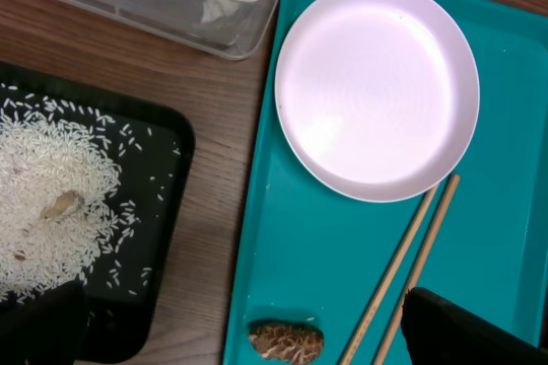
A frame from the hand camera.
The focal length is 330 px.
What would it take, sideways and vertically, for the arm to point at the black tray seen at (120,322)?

4.0in left, 5.7in down

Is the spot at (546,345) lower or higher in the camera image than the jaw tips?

lower

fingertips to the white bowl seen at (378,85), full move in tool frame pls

4.6in right, 0.9in up, 9.1in forward

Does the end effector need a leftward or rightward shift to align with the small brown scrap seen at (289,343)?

right

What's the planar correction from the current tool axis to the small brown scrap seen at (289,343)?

1.4in right, 6.2in down

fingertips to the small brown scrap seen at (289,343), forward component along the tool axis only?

4.3in

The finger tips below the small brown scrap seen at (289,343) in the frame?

no

